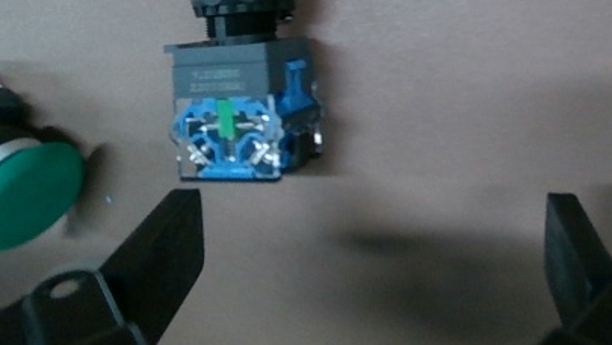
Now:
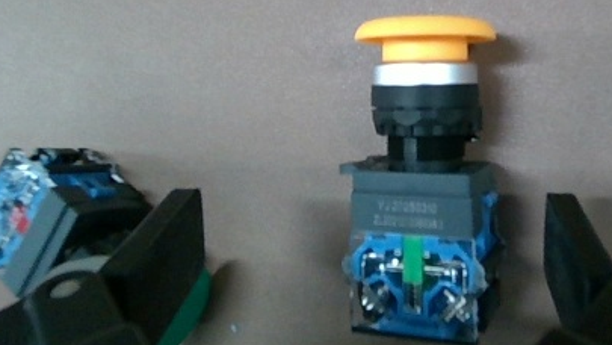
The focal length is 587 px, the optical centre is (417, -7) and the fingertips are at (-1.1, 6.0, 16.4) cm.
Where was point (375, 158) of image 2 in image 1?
[206, 40]
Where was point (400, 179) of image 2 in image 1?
[211, 52]
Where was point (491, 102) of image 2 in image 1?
out of view
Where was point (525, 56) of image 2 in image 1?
out of view
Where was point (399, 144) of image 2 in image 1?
[212, 23]
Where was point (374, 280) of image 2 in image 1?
[196, 138]
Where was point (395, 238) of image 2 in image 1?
[210, 102]
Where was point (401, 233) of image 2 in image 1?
[214, 97]
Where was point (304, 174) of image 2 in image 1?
[158, 63]
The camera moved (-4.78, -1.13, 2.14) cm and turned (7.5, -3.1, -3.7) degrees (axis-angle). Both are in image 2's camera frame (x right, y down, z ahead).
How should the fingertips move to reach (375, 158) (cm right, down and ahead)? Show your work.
Match in image 1: (206, 40)
Lens distortion: small
Without the rotation = (206, 40) rotated by (-7.5, 3.1, 3.7) degrees = (233, 104)
Shift in x = 233 - 375 = -142 px
Pixels from centre = 233 - 417 = -184 px
Depth = (focal length * move right - pixels from centre * move ahead) / shift = (587 * (-4.78) - (-184) * 2.14) / (-142) = (-2805.86 - (-393.76)) / (-142) = -2412.1 / (-142) = 17.0 cm
Right of the camera = (x - centre x) * depth / focal length = (375 - 417) * 17.0 / 587 = -1.2 cm
Down from the camera = (y - centre y) * depth / focal length = (158 - (-7)) * 17.0 / 587 = 4.8 cm
Offset = (right, down, depth) - fingertips = (-1.2, 4.8, 17.0) - (-1.1, 6.0, 16.4) = (-0.1, -1.2, 0.6) cm
Between the fingers? maybe
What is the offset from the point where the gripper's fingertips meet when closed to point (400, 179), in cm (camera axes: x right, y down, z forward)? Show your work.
Match in image 1: (211, 52)
Lens distortion: small
Without the rotation = (211, 52) rotated by (-7.5, 3.1, 3.7) degrees = (236, 117)
Shift in x = 236 - 400 = -164 px
Pixels from centre = 236 - 417 = -181 px
Depth = (focal length * move right - pixels from centre * move ahead) / shift = (587 * (-4.78) - (-181) * 2.14) / (-164) = (-2805.86 - (-387.34)) / (-164) = -2418.52 / (-164) = 14.7 cm
Right of the camera = (x - centre x) * depth / focal length = (400 - 417) * 14.7 / 587 = -0.4 cm
Down from the camera = (y - centre y) * depth / focal length = (179 - (-7)) * 14.7 / 587 = 4.7 cm
Offset = (right, down, depth) - fingertips = (-0.4, 4.7, 14.7) - (-1.1, 6.0, 16.4) = (0.7, -1.3, -1.7) cm
Between the fingers? maybe
